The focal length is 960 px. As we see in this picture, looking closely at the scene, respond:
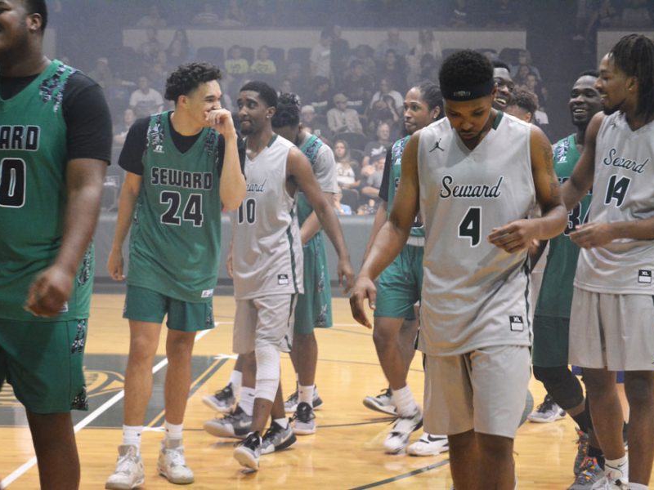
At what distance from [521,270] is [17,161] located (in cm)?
185

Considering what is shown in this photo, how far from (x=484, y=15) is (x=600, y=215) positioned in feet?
47.3

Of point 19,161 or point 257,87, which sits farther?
point 257,87

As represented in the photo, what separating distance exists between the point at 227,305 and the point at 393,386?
20.6 feet

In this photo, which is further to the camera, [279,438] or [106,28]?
[106,28]

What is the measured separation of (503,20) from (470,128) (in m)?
15.2

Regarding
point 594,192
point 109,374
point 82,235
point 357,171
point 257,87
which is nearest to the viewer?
point 82,235

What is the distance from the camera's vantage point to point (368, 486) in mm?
5019

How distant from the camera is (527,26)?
1790 centimetres

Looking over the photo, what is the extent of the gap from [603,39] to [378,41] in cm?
414

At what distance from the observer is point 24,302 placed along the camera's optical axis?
312cm

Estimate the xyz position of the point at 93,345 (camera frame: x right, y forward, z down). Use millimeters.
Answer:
(-2225, 9094, 963)

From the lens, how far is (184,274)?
503 centimetres

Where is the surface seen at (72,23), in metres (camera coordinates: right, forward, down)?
(-4.82, 18.06, -4.20)

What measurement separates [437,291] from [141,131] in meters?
2.23

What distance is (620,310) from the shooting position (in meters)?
4.32

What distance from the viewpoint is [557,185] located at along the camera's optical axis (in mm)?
3605

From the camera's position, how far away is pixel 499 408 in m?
3.44

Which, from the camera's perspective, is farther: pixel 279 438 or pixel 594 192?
pixel 279 438

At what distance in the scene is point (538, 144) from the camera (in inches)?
140

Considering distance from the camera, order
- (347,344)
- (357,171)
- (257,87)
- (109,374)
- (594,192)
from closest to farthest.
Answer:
1. (594,192)
2. (257,87)
3. (109,374)
4. (347,344)
5. (357,171)

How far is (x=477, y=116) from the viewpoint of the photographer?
3.48m

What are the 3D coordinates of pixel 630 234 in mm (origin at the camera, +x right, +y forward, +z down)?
(1302, 4125, -44)
